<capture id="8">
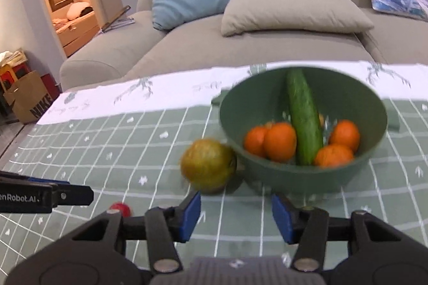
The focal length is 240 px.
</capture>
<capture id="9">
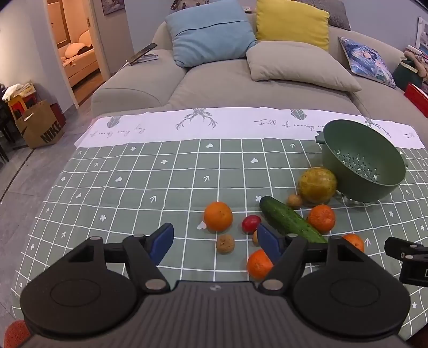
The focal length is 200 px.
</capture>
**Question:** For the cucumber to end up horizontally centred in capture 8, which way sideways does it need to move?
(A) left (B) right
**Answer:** A

